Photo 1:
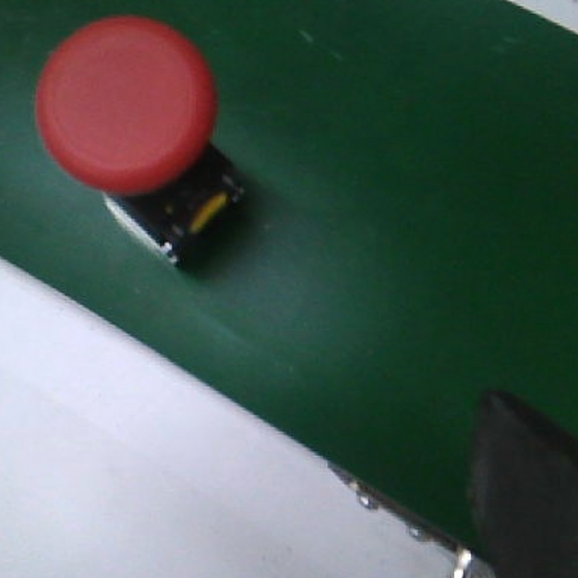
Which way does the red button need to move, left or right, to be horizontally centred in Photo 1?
right

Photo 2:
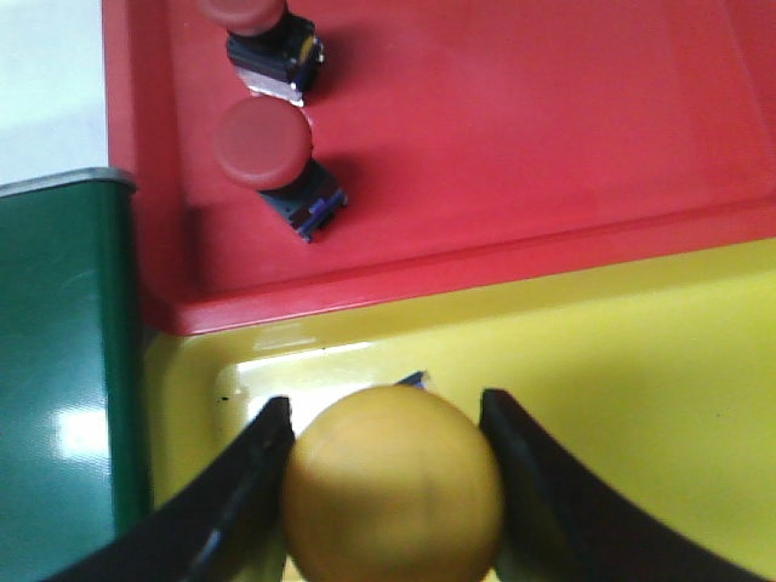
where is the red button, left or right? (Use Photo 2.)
left

